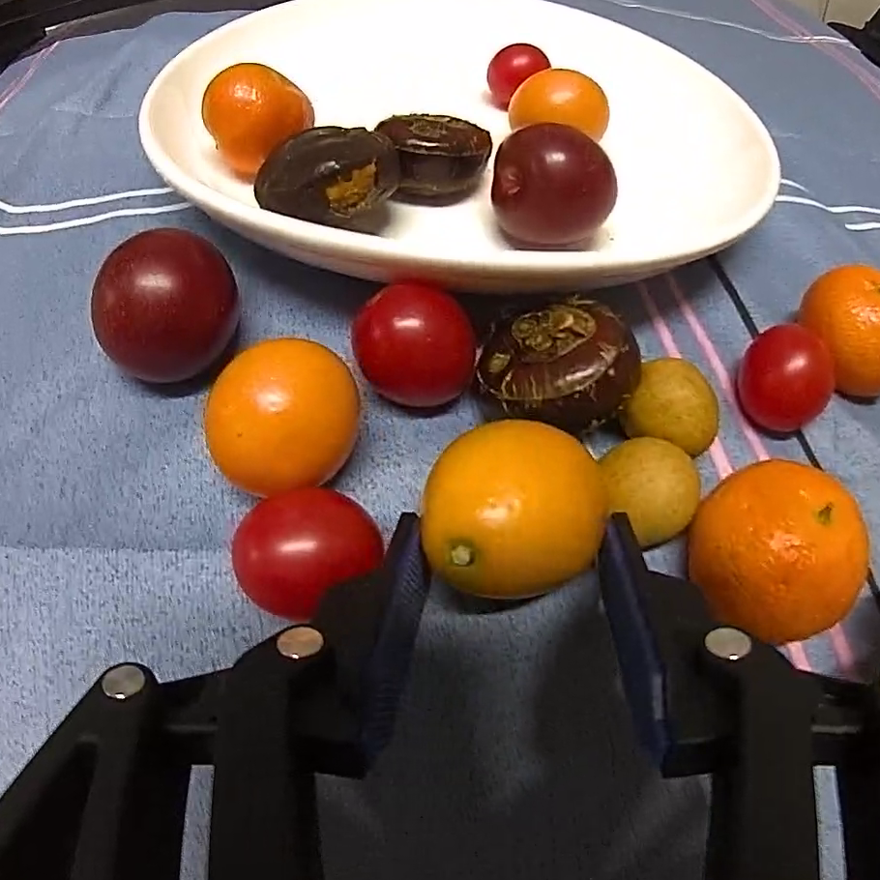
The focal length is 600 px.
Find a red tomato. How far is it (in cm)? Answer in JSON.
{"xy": [306, 549], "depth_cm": 10.2}
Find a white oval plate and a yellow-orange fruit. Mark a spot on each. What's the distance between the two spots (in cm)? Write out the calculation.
White oval plate: pixel (724, 175), depth ≈ 22.4 cm
Yellow-orange fruit: pixel (513, 509), depth ≈ 10.1 cm
Gap in the image plane ≈ 13.9 cm
Depth gap = 22.4 - 10.1 = 12.3 cm
Straight-line distance = √(gap in the image plane² + depth gap²) = √(13.9² + 12.3²) = 18.6 cm
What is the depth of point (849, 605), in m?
0.112
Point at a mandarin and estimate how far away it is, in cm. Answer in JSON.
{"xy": [777, 549], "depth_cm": 11.0}
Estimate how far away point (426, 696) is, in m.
0.110
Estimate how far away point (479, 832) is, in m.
0.093
